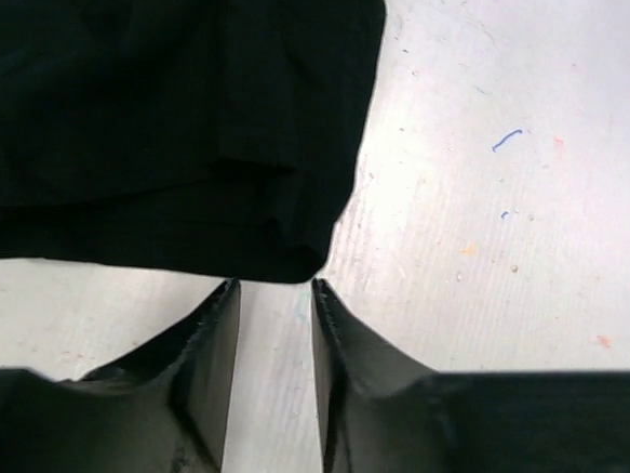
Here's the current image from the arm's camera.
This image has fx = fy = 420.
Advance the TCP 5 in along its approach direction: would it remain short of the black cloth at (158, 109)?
no
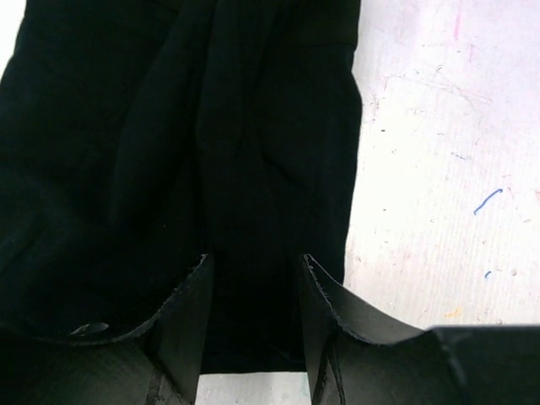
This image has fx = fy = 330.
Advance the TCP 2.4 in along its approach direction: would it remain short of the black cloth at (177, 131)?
no
